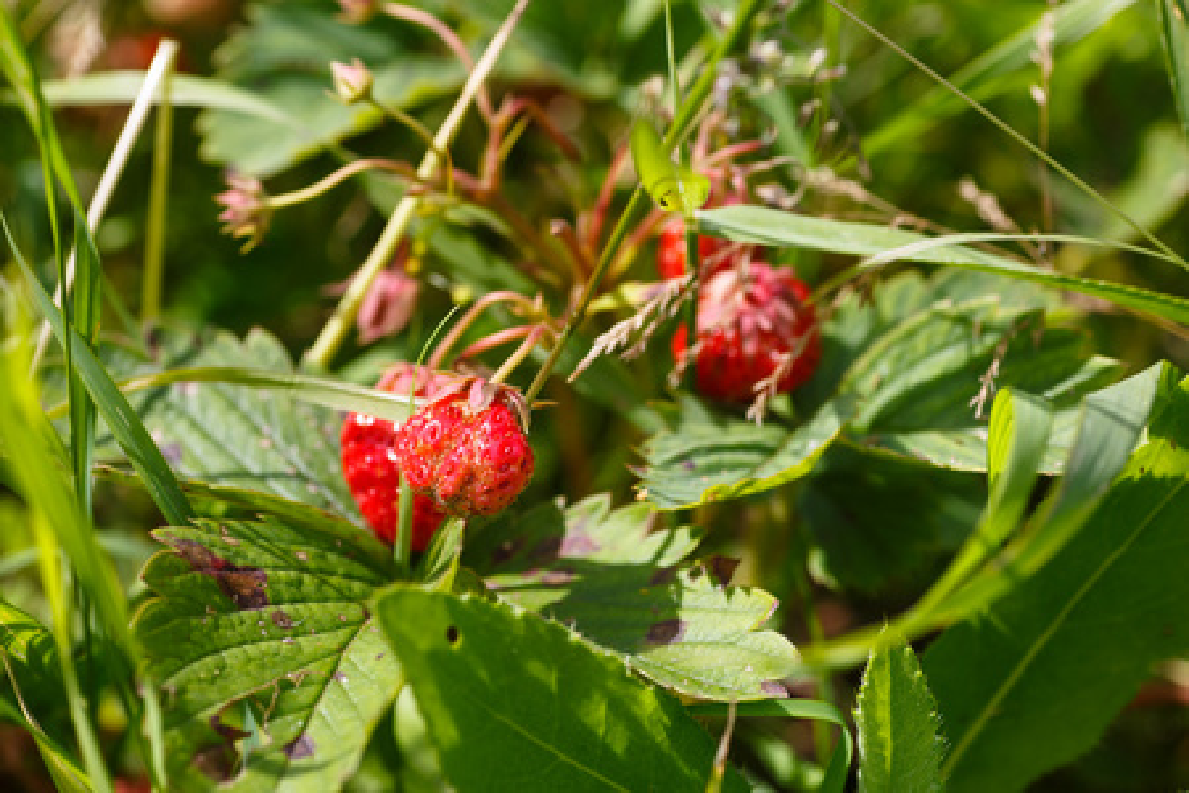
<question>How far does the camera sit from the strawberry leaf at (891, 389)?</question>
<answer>16.3 cm</answer>
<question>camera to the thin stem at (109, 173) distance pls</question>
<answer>16.8 cm</answer>
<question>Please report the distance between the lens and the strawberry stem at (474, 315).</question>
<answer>15.9 cm</answer>
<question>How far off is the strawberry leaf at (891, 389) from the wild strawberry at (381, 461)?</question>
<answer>4.7 cm</answer>
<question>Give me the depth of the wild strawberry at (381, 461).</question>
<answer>15.1 cm</answer>
